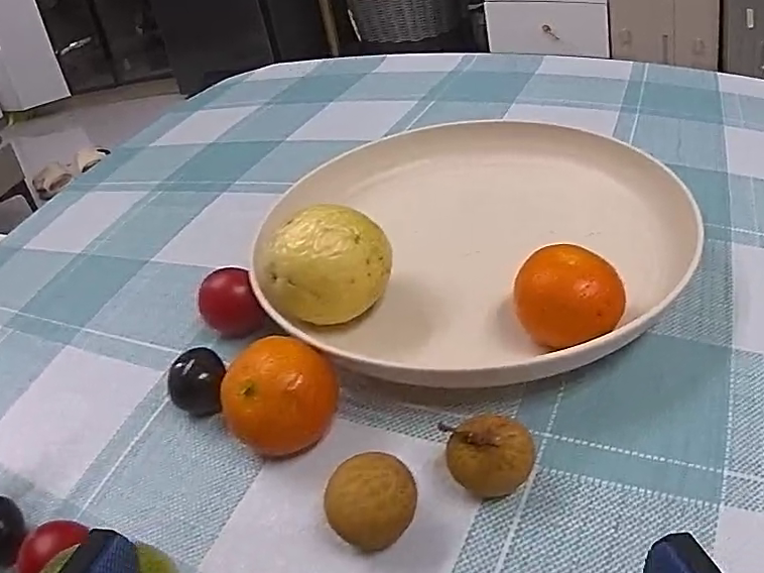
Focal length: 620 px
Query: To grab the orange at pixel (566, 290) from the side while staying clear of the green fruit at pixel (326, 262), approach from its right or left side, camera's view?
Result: right
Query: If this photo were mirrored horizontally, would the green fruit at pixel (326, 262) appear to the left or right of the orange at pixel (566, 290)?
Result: right
